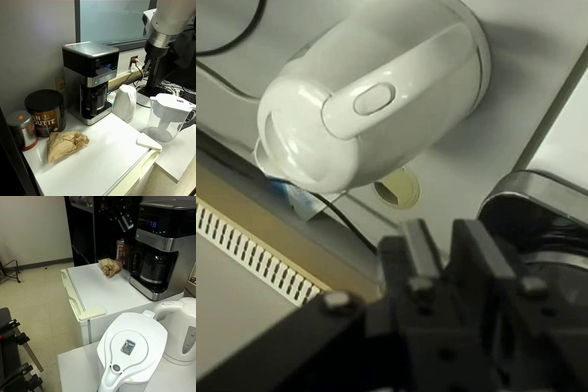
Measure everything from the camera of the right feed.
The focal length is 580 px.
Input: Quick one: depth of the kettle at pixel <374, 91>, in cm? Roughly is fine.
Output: The camera is 43 centimeters from the kettle at pixel <374, 91>.
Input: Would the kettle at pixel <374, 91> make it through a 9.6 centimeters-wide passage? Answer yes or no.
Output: No.
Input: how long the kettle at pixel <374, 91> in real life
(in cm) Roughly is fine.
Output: That's around 26 centimeters.
